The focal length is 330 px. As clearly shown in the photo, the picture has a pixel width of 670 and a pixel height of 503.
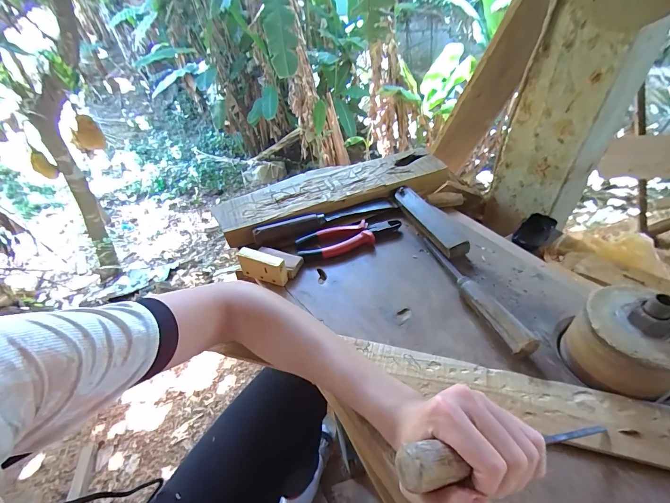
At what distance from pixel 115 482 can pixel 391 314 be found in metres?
1.121

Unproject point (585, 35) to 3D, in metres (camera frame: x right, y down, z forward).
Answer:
(0.401, -0.345, 0.523)

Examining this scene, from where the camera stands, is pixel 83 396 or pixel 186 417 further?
pixel 186 417

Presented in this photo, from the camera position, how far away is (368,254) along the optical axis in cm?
55.3

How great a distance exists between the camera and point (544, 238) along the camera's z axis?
658 mm

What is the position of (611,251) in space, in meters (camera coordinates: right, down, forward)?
(0.489, 0.000, 0.579)

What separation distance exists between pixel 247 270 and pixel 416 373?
294 millimetres

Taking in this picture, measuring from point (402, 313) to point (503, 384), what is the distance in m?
0.145

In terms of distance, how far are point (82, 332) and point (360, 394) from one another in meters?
0.253

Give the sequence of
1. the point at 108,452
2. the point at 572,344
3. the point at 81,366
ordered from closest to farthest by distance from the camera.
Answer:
the point at 81,366, the point at 572,344, the point at 108,452

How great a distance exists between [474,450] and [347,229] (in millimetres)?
408

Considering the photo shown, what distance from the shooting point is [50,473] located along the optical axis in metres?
1.057

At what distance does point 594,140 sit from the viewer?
0.601 metres

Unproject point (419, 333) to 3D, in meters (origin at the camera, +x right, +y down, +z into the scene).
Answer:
(0.110, 0.107, 0.427)

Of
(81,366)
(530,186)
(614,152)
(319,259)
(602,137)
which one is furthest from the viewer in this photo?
(614,152)

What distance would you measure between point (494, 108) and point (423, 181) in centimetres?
40.4

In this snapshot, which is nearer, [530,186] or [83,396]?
[83,396]

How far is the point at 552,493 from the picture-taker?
29.6 centimetres

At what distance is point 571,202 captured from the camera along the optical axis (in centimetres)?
71.6

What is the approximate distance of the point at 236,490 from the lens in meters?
0.506

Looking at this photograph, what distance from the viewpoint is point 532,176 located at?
2.284 ft

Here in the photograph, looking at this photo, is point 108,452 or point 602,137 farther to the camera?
point 108,452

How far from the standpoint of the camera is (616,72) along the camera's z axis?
1.680 ft
